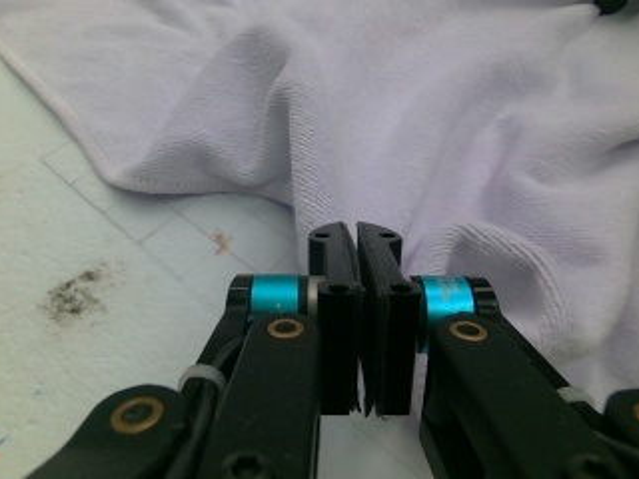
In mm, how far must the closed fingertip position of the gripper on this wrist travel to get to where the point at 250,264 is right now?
59

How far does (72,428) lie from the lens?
4.99 inches

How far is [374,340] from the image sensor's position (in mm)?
84

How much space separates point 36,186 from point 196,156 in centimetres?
7.3

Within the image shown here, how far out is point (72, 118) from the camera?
0.674ft

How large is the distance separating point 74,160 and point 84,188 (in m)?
0.020

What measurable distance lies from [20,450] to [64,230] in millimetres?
80

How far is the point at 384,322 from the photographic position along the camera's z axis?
0.080 metres

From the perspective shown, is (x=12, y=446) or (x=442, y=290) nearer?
(x=442, y=290)

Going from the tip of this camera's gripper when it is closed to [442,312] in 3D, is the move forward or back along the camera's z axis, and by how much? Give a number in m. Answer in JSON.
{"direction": "back", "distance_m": 0.033}

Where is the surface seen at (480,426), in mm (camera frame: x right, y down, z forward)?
(21, 25, 57)

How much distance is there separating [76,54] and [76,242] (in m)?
0.133

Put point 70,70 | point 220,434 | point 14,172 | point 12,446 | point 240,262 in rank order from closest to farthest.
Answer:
point 220,434
point 12,446
point 240,262
point 14,172
point 70,70

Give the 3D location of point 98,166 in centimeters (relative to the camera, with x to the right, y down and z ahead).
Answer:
(-9.7, -3.2, 18.8)

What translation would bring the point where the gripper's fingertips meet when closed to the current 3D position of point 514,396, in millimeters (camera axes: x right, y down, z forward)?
(19, 13, -56)

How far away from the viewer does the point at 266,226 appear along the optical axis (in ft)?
0.570

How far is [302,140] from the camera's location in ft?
0.474

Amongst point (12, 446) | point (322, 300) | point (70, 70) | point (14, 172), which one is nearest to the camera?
point (322, 300)

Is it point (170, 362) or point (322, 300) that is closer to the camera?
point (322, 300)

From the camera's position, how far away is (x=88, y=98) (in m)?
0.216

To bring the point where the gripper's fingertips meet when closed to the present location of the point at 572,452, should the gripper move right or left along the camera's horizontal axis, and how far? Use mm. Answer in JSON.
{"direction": "right", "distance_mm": 22}

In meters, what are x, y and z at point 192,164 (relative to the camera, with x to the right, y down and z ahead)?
(-0.051, -0.030, 0.173)

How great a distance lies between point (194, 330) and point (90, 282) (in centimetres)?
4.4

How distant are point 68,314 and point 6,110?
0.416ft

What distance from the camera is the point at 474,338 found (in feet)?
0.230

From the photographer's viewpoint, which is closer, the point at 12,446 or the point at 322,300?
the point at 322,300

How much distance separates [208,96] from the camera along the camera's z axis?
0.571 ft
